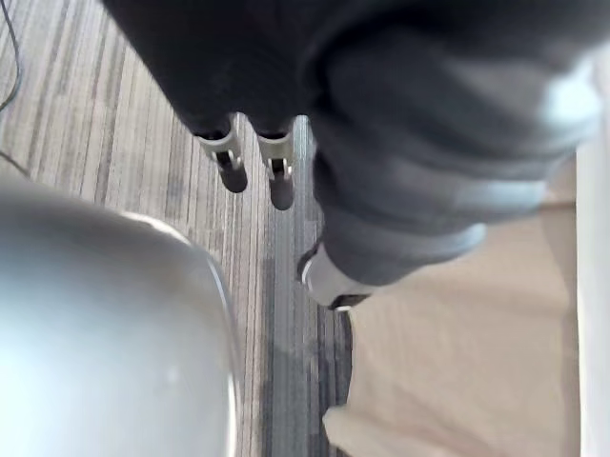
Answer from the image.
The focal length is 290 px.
1. Please tell me the depth of the spot at (209,115) as seen from the camera. Roughly is fine.
About 0.10 m.
2. Which would the camera see as farther away: the spot at (165,377) or the spot at (212,43)?
The spot at (165,377).
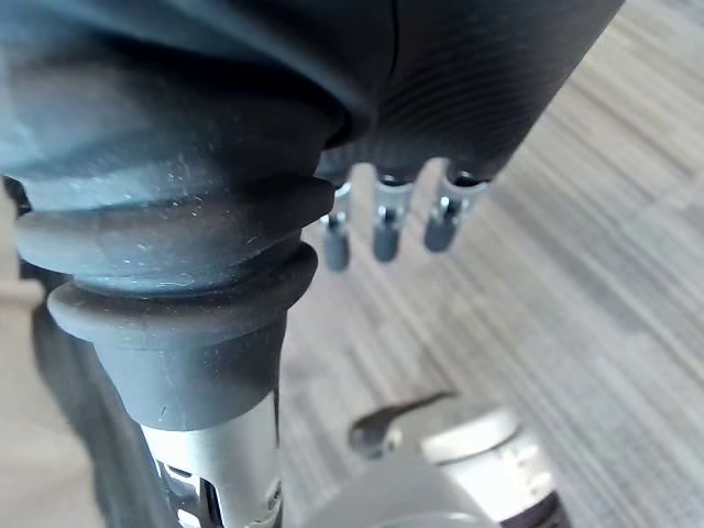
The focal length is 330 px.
3. Please tell me the depth of the spot at (639,33) as seen from the camera. Roughly is fine.
About 0.56 m.
4. Which would the camera see as farther away: the spot at (299,465) or the spot at (430,239)?
The spot at (299,465).
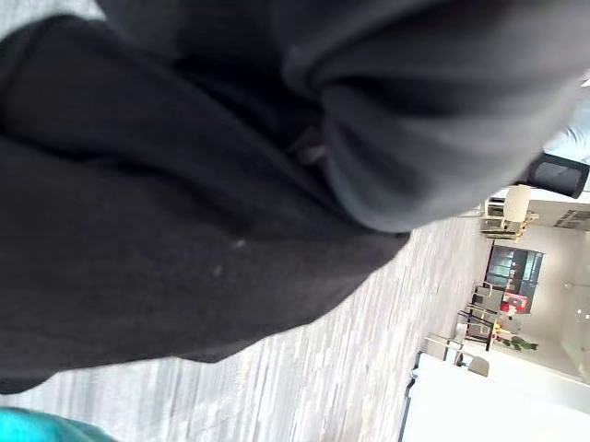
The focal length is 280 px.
5. Please tell me the depth of the spot at (372,183) as seen from the camera. Roughly is fine.
About 0.06 m.
6. Which would the camera see as farther away: the spot at (121,303) or the spot at (160,418)?
The spot at (160,418).
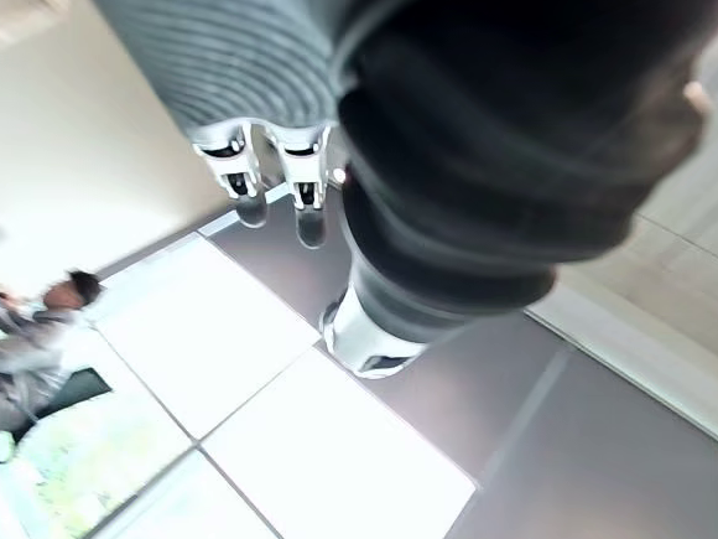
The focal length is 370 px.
7. Please tell me the depth of the spot at (556,465) as seen from the camera. Roughly is fine.
About 1.54 m.
8. Which would the camera see as farther away: the spot at (343,485) or the spot at (490,239)?
The spot at (343,485).
